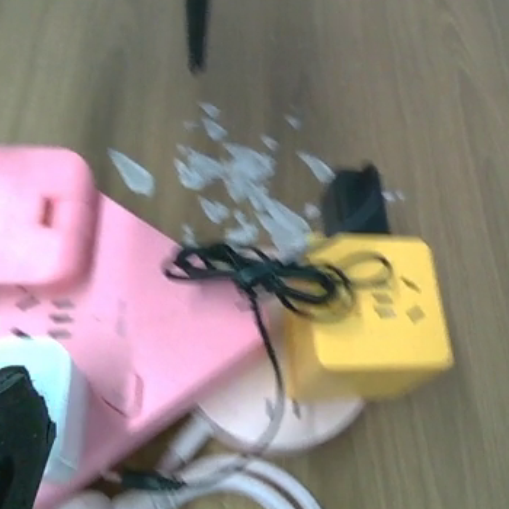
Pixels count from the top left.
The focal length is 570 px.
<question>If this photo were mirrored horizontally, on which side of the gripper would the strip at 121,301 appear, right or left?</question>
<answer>Right</answer>
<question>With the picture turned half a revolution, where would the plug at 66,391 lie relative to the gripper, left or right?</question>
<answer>Right</answer>
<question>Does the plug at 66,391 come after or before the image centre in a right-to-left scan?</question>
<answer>After</answer>
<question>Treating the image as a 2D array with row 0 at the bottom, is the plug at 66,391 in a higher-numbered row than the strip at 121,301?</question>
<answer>No</answer>
